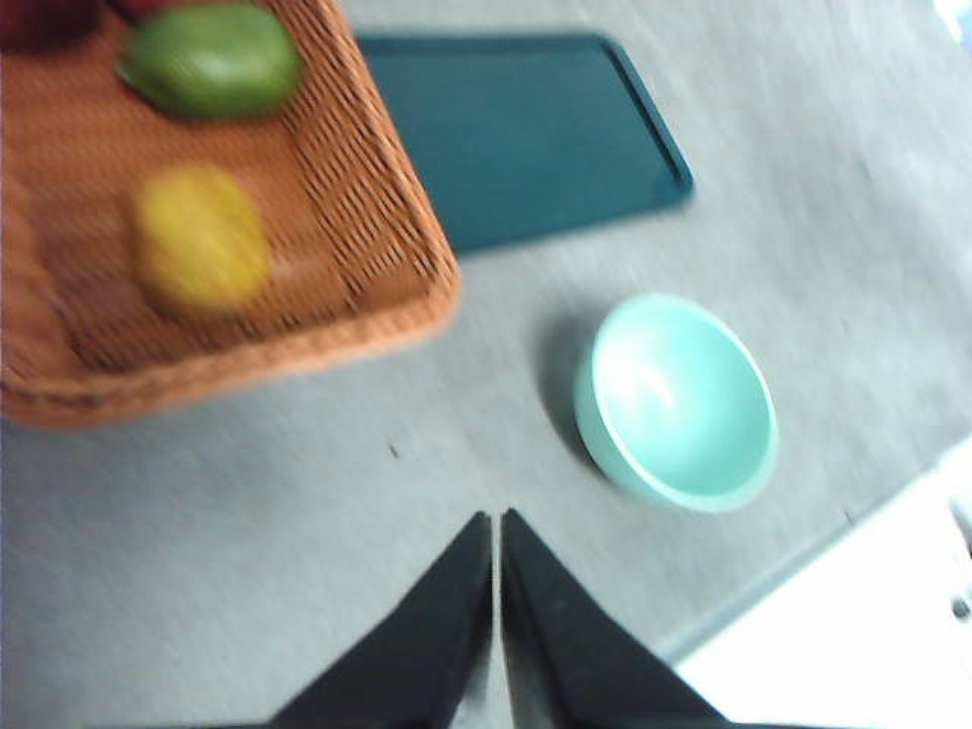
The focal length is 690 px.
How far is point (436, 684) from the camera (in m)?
0.073
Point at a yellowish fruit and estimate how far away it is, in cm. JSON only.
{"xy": [199, 237], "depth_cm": 28.7}
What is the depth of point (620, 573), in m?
0.380
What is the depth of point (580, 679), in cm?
7.3
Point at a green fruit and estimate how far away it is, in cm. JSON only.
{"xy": [210, 63], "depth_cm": 32.3}
